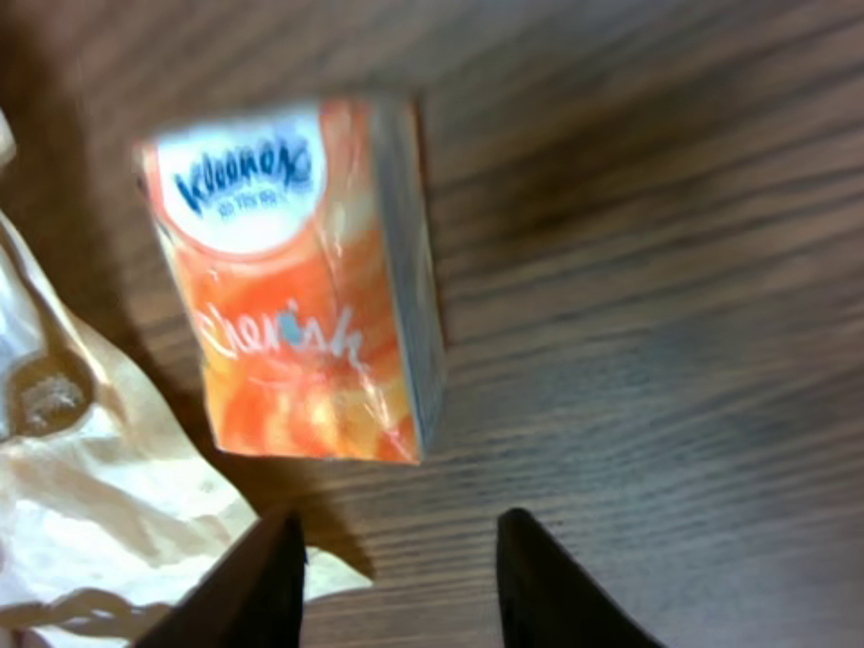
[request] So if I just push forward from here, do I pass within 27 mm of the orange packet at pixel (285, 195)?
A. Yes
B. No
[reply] B.
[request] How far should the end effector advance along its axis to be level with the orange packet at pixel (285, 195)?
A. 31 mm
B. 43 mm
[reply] A.
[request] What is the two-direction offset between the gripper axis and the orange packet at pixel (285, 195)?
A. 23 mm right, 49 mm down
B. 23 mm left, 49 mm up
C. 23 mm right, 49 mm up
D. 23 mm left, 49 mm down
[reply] B.
